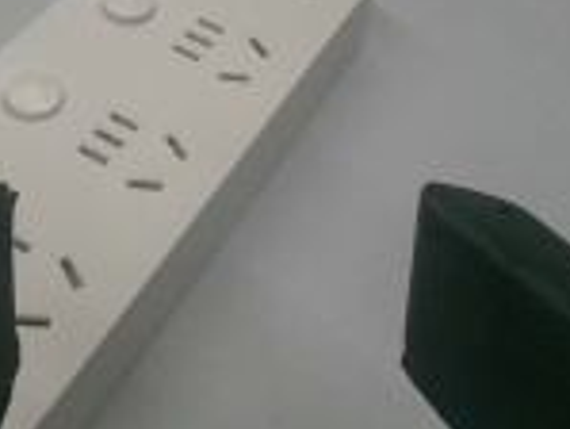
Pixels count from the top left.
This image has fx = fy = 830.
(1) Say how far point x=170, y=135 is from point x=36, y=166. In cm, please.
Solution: roughly 3.2 centimetres
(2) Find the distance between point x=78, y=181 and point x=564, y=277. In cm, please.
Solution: They're about 12.0 centimetres apart.
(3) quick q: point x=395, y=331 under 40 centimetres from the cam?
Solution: yes
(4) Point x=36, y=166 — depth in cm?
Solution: Roughly 18.0 centimetres from the viewpoint.
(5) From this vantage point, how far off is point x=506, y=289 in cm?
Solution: The depth is 8.6 centimetres.
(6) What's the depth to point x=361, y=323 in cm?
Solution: Close to 21.4 centimetres.
